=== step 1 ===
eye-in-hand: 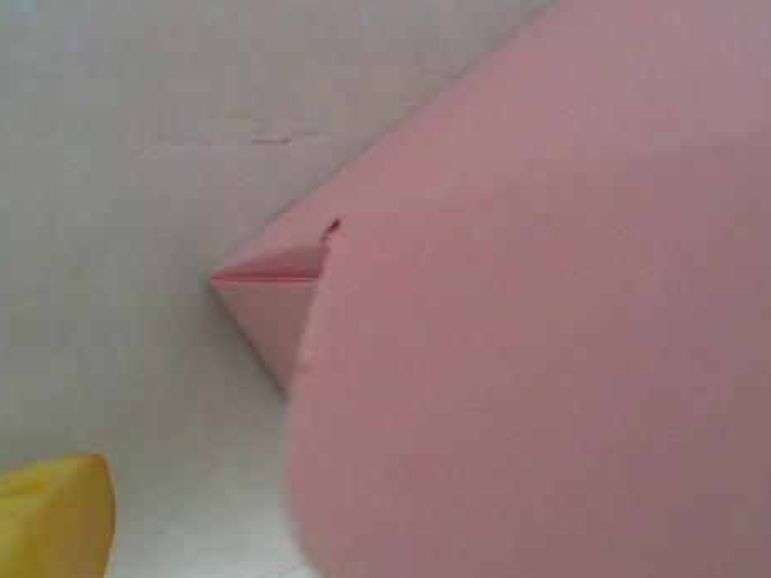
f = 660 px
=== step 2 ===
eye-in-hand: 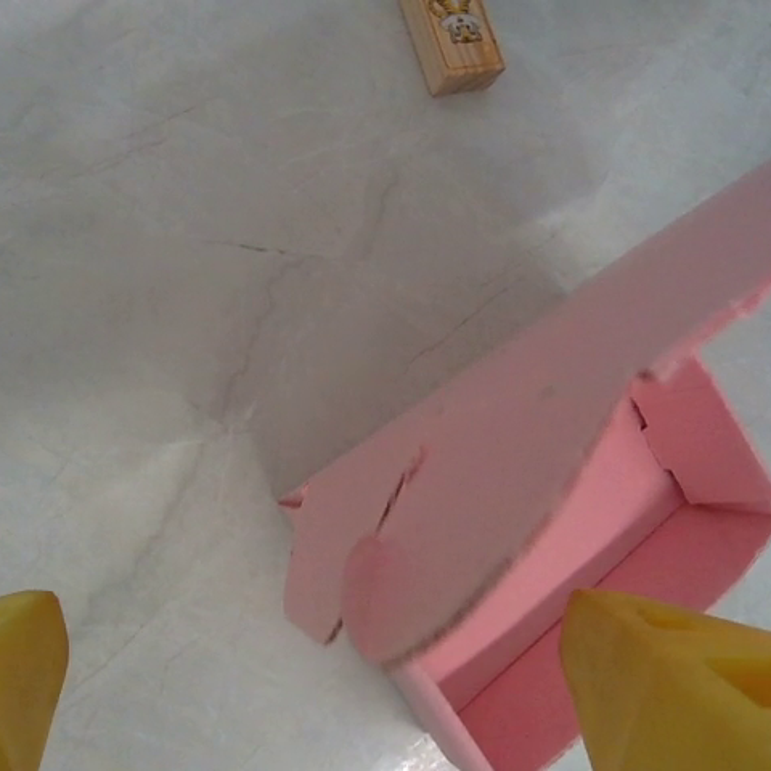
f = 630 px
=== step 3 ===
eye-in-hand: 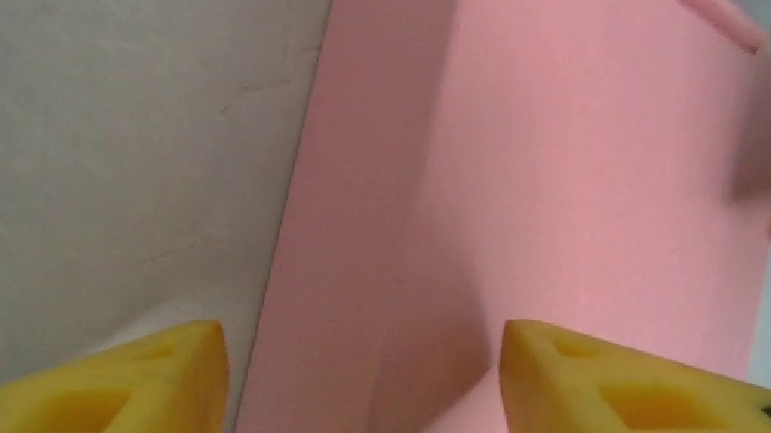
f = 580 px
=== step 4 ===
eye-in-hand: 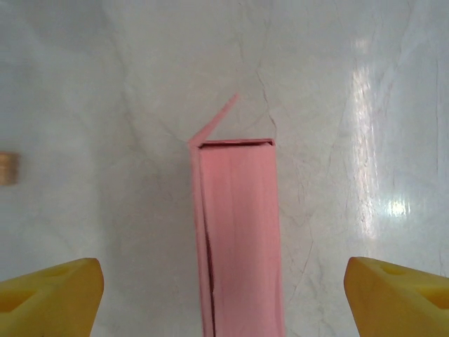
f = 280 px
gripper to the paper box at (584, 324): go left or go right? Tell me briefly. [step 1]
The paper box at (584, 324) lies to the gripper's right.
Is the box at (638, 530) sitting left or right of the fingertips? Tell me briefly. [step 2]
The box at (638, 530) is positioned to the gripper's right.
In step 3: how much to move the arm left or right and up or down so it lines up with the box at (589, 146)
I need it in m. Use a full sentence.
Lining up the fingers on the box at (589, 146) means moving them 0.043 m right and 0.021 m up.
